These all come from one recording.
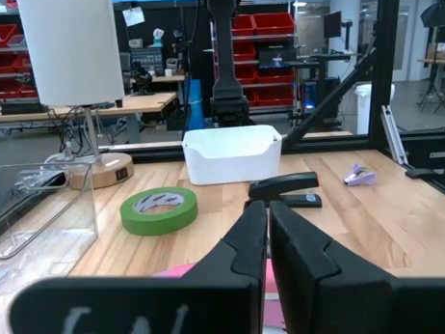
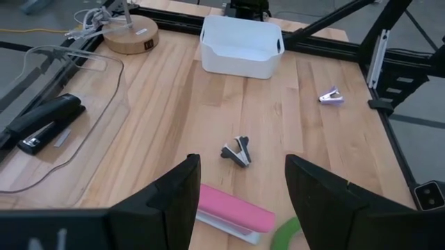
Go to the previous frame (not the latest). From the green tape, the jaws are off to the right as seen in the photo.
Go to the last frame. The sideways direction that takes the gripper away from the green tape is left.
